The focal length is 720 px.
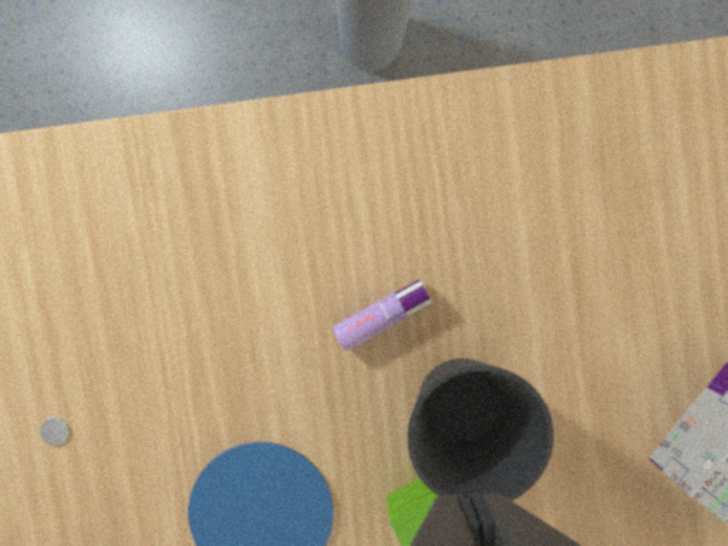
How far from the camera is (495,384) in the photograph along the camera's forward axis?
48.0cm

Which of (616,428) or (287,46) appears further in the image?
(287,46)

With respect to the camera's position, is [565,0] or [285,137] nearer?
[285,137]

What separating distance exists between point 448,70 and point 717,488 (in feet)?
2.542

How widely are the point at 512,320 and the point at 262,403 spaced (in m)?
0.176

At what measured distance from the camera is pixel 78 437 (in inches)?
19.13

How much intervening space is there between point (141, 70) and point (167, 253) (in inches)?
26.96

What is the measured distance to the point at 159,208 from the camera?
18.54 inches

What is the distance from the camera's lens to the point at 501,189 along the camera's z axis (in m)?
0.471

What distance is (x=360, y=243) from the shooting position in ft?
1.555

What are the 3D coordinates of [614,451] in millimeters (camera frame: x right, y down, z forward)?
(170, 121, 489)

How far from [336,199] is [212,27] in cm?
69.5

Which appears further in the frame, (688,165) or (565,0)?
(565,0)

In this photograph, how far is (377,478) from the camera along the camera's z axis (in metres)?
0.490

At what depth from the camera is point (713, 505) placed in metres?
0.426

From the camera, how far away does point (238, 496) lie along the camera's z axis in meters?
0.487

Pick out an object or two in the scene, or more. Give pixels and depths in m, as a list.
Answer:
- coin (54, 431): 0.483 m
- battery (381, 314): 0.460 m
- cup (478, 431): 0.483 m
- coaster (260, 499): 0.487 m

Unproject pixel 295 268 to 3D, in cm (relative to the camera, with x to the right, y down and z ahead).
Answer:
(-4.5, -0.3, 47.5)
